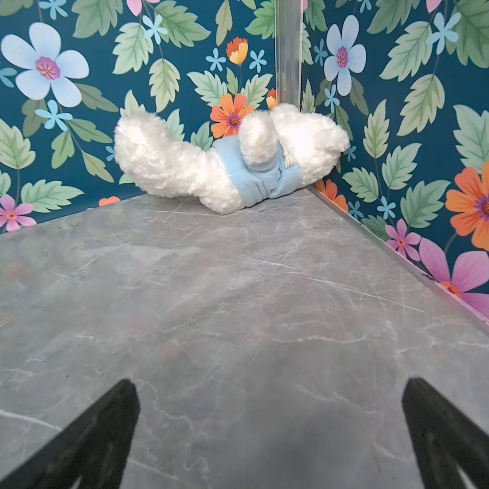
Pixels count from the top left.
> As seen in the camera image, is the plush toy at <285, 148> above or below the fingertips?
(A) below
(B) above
B
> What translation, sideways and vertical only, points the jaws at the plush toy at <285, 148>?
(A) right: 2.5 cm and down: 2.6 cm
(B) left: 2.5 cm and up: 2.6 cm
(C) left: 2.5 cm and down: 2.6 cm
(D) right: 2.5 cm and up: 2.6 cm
D
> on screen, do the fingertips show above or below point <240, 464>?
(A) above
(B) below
A
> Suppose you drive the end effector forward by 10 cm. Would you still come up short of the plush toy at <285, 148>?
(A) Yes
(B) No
A
